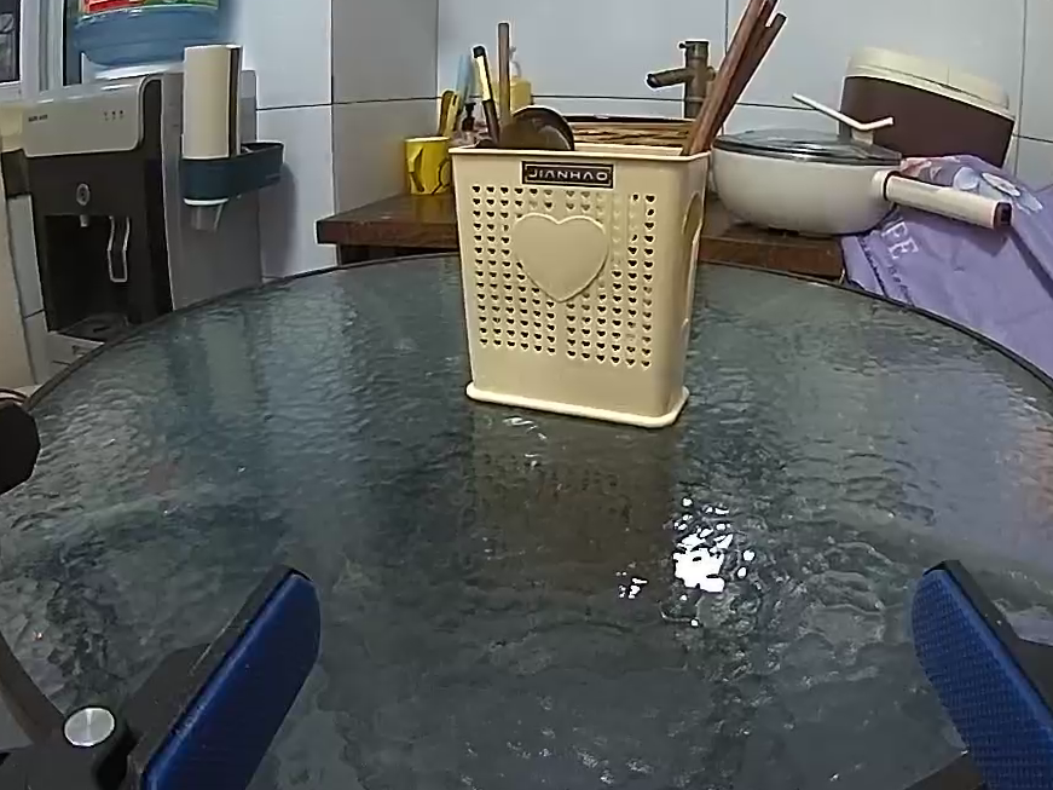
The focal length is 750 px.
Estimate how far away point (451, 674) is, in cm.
24.3
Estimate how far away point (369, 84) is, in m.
1.201
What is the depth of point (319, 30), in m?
1.066
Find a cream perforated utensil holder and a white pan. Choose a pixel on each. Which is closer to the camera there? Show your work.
Cream perforated utensil holder: pixel (576, 247), depth ≈ 40.9 cm
White pan: pixel (797, 182), depth ≈ 95.7 cm
Compare the depths: 40.9 < 95.7
Closer: cream perforated utensil holder
